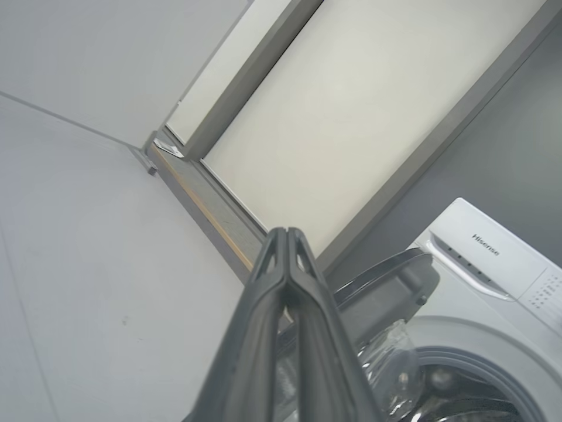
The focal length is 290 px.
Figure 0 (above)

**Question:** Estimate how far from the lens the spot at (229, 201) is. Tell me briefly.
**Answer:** About 199 cm from the camera.

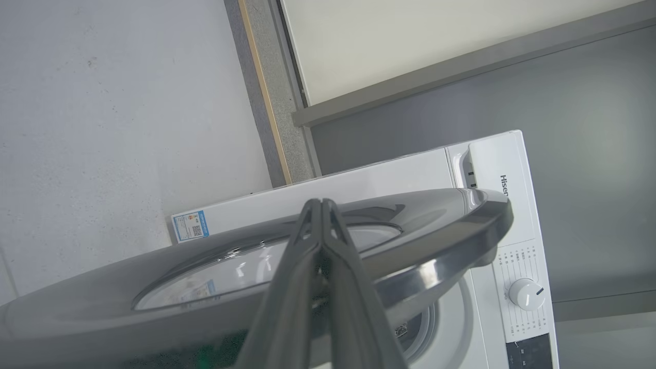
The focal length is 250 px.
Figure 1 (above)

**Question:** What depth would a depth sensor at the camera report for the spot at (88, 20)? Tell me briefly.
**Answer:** Depth: 63 cm.

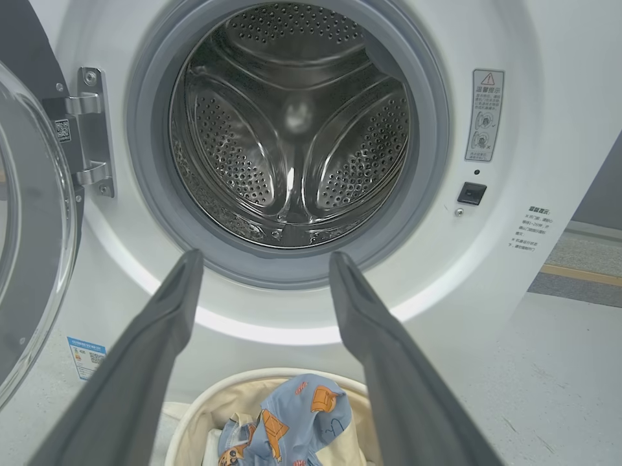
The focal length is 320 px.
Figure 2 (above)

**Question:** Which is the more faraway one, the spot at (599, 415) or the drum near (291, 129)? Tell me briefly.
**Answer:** Probably the spot at (599, 415).

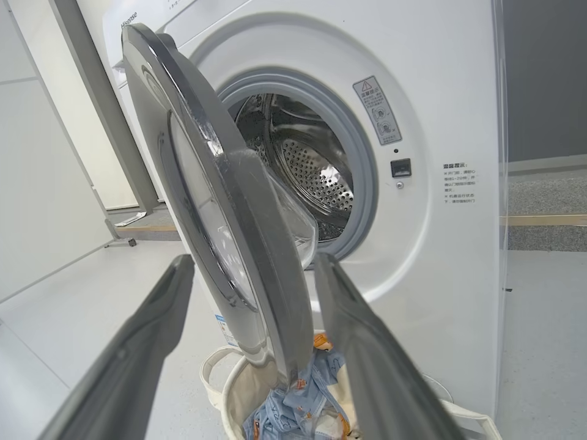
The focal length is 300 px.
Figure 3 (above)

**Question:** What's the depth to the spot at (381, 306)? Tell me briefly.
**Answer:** About 49 cm.

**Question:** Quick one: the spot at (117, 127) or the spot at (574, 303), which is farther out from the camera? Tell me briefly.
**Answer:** The spot at (117, 127), I'd say.

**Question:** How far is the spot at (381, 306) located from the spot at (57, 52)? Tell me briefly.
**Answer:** 248 cm

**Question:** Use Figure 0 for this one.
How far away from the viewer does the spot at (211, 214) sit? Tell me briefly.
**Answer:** 173 cm from the camera.

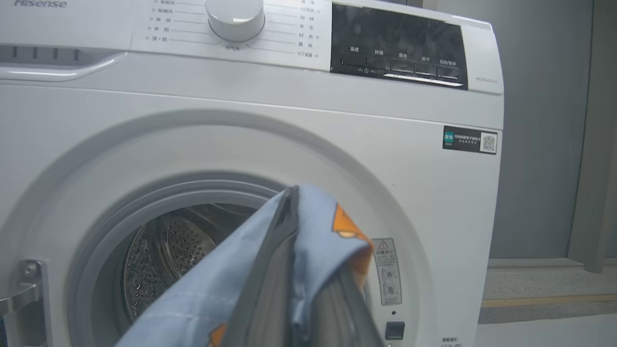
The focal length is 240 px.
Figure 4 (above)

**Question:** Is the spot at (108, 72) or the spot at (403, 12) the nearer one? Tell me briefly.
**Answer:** The spot at (108, 72).

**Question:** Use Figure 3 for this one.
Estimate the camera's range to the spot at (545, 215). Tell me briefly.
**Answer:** I'd estimate 92 cm.

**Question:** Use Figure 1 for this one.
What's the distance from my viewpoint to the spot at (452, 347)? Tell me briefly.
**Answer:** 53 cm or so.

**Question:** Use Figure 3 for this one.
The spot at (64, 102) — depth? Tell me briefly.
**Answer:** Somewhere near 196 cm.

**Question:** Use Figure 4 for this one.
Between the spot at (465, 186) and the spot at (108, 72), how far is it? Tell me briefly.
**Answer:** Roughly 38 cm in a straight line.

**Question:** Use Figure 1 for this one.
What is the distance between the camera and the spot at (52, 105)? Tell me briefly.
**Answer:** Looks like 53 cm.

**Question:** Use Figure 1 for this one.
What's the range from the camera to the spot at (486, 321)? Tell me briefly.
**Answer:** I'd say 51 cm.

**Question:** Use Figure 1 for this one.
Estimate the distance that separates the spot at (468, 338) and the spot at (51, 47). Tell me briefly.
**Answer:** Approximately 113 cm.

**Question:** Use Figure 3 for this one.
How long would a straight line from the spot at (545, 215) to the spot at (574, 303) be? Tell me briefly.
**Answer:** 27 cm

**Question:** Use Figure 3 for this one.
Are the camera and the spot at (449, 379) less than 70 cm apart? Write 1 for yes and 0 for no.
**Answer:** 1

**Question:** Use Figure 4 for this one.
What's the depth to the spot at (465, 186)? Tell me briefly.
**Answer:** 26 cm, roughly.

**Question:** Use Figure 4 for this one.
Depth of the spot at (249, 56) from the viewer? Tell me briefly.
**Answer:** Somewhere near 23 cm.

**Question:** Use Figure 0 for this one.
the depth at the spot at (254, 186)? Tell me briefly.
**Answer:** Looks like 193 cm.

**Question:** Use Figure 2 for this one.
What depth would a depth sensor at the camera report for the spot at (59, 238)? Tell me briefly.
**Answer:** It's roughly 22 cm from the lens.

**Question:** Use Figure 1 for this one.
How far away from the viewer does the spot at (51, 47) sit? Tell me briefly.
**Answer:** I'd estimate 53 cm.

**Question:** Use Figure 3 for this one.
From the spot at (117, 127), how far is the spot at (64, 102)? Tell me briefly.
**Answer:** roughly 42 cm

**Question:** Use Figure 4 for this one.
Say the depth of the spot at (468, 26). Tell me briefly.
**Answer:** 27 cm from the camera.

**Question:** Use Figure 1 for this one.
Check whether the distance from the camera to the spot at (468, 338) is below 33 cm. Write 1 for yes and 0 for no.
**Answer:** 0

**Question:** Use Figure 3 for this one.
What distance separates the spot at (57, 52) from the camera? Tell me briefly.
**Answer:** The camera is 177 cm from the spot at (57, 52).

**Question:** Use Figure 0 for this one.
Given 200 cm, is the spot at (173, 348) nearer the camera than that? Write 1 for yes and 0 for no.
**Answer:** 1

